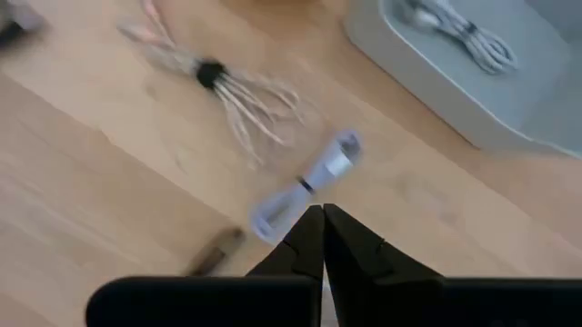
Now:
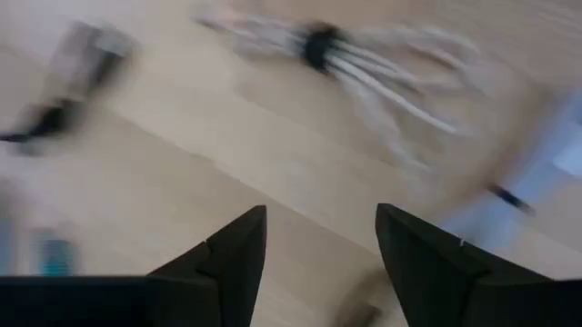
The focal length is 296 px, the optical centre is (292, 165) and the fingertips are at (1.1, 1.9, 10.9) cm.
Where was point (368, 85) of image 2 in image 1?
[237, 106]
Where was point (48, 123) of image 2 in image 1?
out of view
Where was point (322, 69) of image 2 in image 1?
[211, 89]
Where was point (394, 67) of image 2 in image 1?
[255, 99]
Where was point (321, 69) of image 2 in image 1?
[209, 89]
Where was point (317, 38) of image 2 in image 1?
[208, 67]
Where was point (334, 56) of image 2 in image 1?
[217, 82]
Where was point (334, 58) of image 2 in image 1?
[217, 83]
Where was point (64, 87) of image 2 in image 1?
out of view
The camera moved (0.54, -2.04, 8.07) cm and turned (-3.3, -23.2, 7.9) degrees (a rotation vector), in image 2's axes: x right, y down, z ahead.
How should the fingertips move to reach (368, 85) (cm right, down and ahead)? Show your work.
In image 1: (237, 106)
Lens distortion: small
Without the rotation = (237, 106) rotated by (3.3, 23.2, -7.9) degrees = (349, 88)
Parallax in x = 349 - 368 = -19 px
Pixels from centre = 349 - 292 = 57 px
Depth = (focal length × move right - pixels from centre × move ahead) / parallax = (296 × 0.54 - 57 × 8.07) / (-19) = (159.84 - 459.99) / (-19) = -300.15 / (-19) = 15.8 cm
Right of the camera = (x - centre x) × depth / focal length = (368 - 292) × 15.8 / 296 = 4.1 cm
Down from the camera = (y - centre y) × depth / focal length = (85 - 165) × 15.8 / 296 = -4.3 cm
Offset = (right, down, depth) - fingertips = (4.1, -4.3, 15.8) - (1.1, 1.9, 10.9) = (3.0, -6.2, 4.9) cm
Would the fingertips close on that exact spot? no
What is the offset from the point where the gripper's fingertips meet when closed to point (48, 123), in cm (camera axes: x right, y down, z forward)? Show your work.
In image 1: out of view, so can't triangulate
Estimated depth ≈ 21.3 cm
Right of the camera ≈ -17.8 cm
Down from the camera ≈ -3.0 cm
Offset = (right, down, depth) - fingertips = (-17.8, -3.0, 21.3) - (1.1, 1.9, 10.9) = (-18.9, -4.9, 10.4) cm
Would the fingertips close on that exact spot? no
